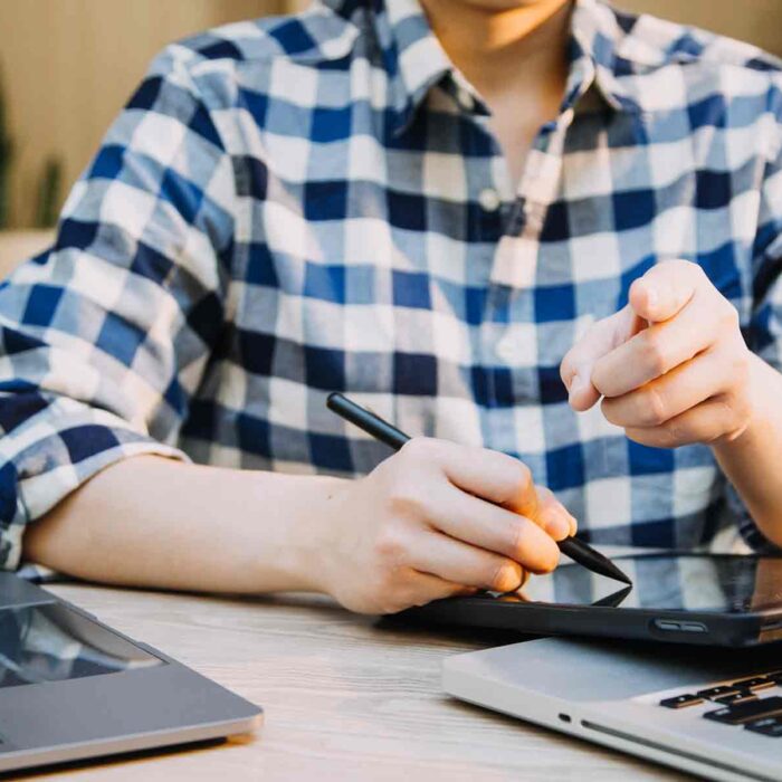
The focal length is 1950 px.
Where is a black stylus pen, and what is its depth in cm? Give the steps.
Location: (402, 438)
Edges: (328, 398), (630, 583)
Span in pixels = √((630 - 328)² + (583 - 398)²) = 354 px
Real span ≈ 15.5 cm
Distance from the camera = focal length × real span / span in pixels = 1950 × 15.5 / 354 = 85.4 cm
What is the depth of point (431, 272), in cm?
108.5
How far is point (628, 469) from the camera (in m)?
1.079
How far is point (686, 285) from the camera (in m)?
0.768
